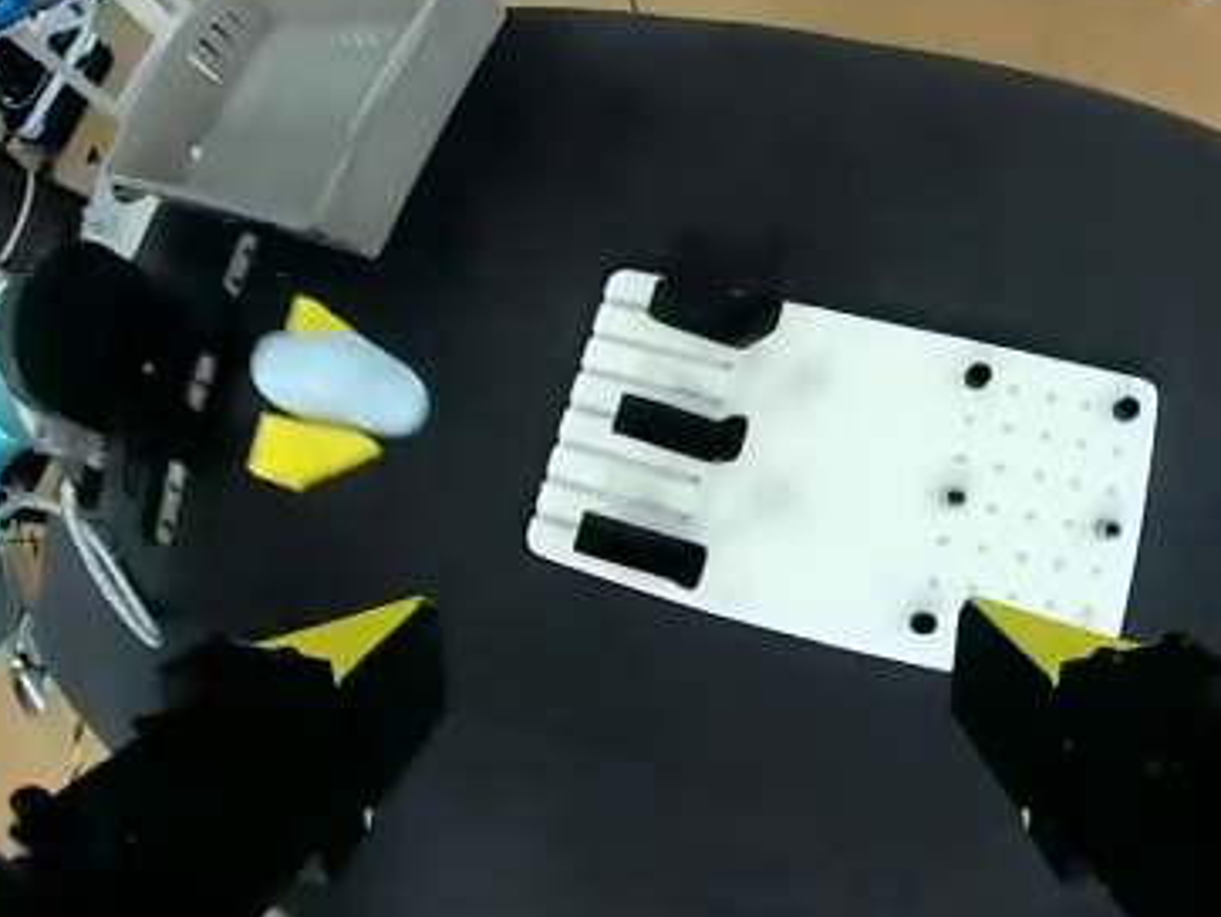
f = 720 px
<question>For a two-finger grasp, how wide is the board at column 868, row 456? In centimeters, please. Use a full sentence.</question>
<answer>To fit around the board at column 868, row 456, the fingers should spread 15.9 centimeters.</answer>
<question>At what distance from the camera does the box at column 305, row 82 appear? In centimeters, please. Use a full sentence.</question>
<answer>The box at column 305, row 82 has a depth from the camera of 51.2 centimeters.</answer>
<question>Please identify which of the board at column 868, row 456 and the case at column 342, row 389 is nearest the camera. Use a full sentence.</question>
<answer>Of the two, the board at column 868, row 456 and the case at column 342, row 389, the one nearest the camera is the case.</answer>
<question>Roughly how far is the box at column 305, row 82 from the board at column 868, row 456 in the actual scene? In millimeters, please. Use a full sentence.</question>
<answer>The actual distance between the box at column 305, row 82 and the board at column 868, row 456 is close to 549 millimeters.</answer>
